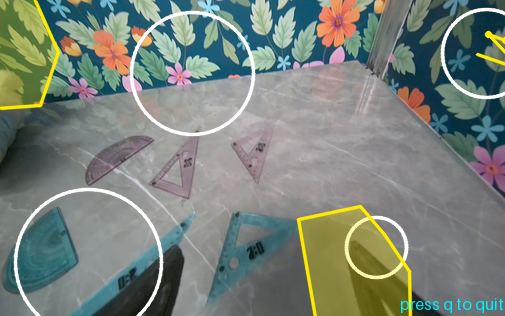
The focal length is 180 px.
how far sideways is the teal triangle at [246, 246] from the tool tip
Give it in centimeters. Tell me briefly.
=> Probably 1.5 cm to the left.
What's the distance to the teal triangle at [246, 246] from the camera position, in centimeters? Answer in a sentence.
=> That's 17.8 cm.
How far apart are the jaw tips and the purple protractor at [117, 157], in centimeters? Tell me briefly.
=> About 29.9 cm straight-line.
